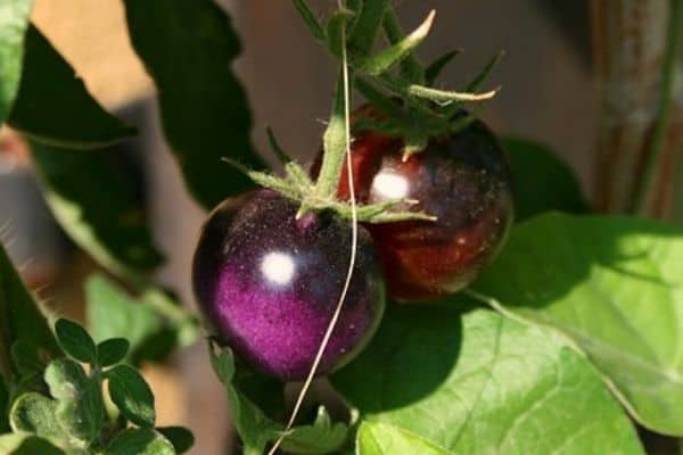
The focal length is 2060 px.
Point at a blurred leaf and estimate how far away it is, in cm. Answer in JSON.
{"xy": [97, 209], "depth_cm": 44.0}
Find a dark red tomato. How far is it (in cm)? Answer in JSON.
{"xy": [441, 195], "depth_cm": 32.6}
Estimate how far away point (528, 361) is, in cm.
34.7
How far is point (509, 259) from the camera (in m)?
0.379
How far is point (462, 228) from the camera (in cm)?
32.9
